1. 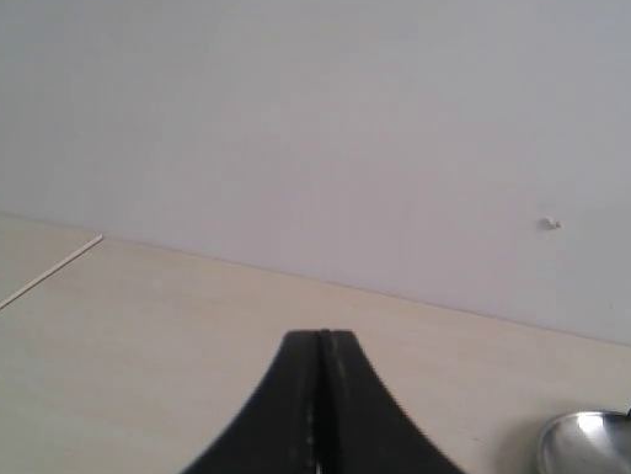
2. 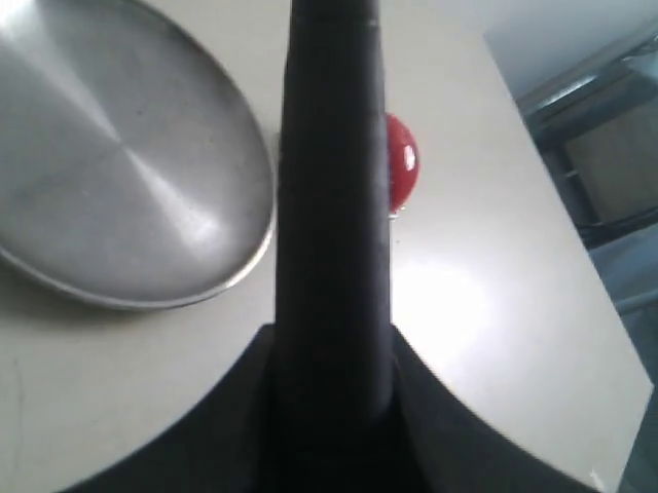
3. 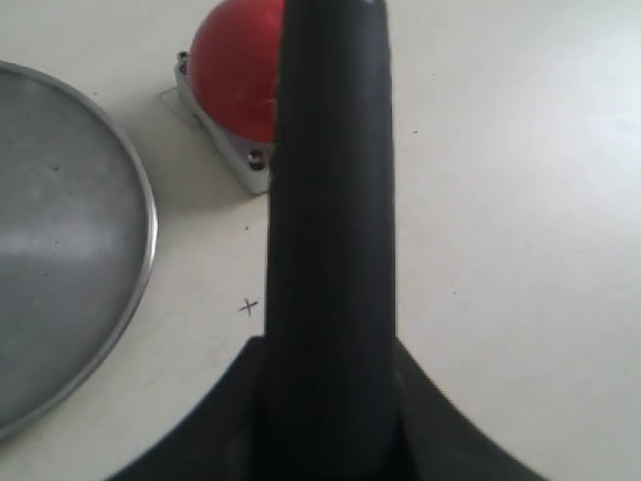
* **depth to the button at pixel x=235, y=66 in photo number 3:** 27.5 centimeters.
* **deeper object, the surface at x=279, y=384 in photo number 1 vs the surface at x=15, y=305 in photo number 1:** The surface at x=15, y=305 in photo number 1.
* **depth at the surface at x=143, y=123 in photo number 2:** 30.9 centimeters.
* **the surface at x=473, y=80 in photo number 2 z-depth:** 85.5 centimeters.
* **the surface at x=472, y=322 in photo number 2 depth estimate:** 50.1 centimeters.
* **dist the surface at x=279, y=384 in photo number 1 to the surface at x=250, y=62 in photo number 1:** 57.6 centimeters.
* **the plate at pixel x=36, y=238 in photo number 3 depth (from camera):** 28.5 centimeters.
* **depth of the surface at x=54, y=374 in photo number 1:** 49.0 centimeters.
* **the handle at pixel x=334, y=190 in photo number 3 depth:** 7.8 centimeters.
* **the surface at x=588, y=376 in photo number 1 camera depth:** 61.8 centimeters.
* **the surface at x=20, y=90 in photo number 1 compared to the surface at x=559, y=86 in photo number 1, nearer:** The surface at x=559, y=86 in photo number 1.
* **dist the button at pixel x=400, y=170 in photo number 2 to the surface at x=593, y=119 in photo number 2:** 278.3 centimeters.
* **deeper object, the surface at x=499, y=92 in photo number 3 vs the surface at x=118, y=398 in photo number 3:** The surface at x=499, y=92 in photo number 3.
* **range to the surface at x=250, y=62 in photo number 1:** 62.8 centimeters.
